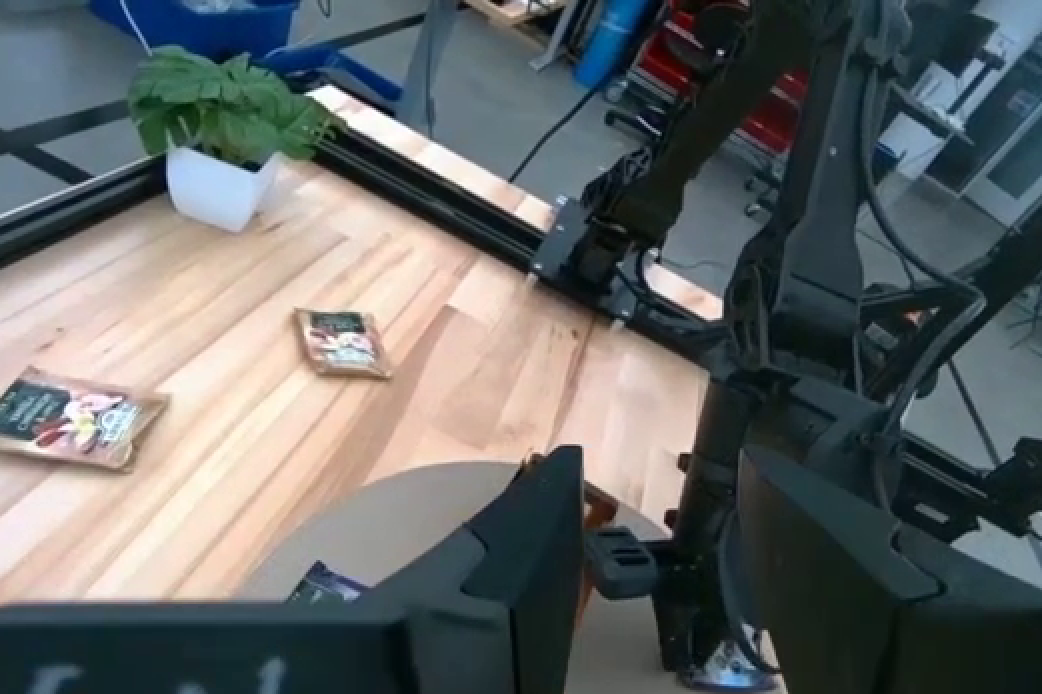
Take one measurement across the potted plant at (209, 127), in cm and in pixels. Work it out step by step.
Real span: about 11.3 cm
Edge pixels: (166, 174), (263, 70)
Span in the image = sqrt((263 - 166)^2 + (174 - 70)^2) = 142 px
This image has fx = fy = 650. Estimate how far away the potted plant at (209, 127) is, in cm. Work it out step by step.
Distance from the camera = focal length * real span / span in the image = 650 * 11.3 / 142 = 51.7 cm
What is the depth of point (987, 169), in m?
4.824
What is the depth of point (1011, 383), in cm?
389.7
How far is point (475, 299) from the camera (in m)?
0.645
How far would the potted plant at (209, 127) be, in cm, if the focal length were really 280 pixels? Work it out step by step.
Distance from the camera = focal length * real span / span in the image = 280 * 11.3 / 142 = 22.3 cm
